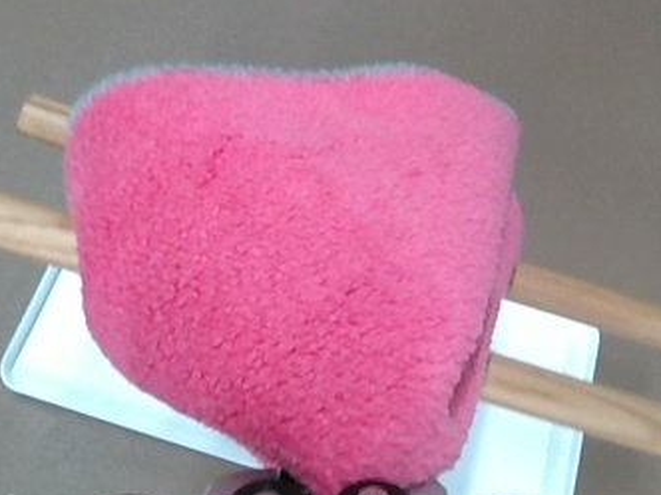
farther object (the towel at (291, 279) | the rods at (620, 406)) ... rods
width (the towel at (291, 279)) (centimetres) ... 8.7
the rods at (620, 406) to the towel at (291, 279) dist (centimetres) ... 11.9
